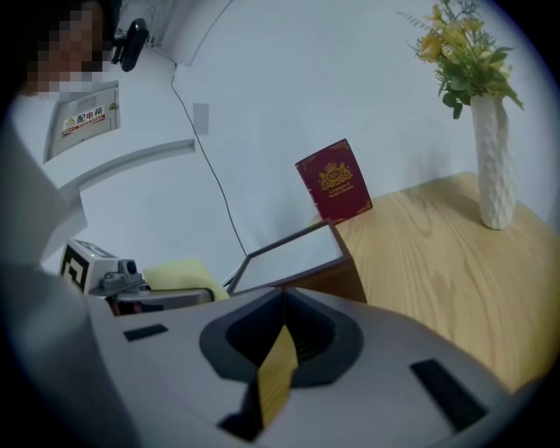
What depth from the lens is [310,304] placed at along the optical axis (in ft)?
0.248

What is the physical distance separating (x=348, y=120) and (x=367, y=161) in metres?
0.148

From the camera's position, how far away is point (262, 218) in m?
0.744

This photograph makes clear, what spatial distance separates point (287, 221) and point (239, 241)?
339 millimetres

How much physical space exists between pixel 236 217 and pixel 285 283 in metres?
0.750

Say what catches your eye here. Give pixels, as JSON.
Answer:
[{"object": "thin yellow strip", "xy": [278, 372]}]

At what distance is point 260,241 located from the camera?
0.850 meters

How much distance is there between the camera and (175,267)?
4.83 inches

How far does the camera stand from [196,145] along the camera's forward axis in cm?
65.5

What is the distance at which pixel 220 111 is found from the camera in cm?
55.9

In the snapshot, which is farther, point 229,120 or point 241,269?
point 229,120

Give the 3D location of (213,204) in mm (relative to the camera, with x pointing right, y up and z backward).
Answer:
(-415, 110, -709)

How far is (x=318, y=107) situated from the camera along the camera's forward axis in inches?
14.20

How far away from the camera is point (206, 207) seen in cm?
67.7

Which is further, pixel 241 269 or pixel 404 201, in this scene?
pixel 404 201

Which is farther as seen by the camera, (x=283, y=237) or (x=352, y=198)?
(x=283, y=237)

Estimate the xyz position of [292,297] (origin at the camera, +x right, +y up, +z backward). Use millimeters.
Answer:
(6, -57, -94)

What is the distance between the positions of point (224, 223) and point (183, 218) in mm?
231
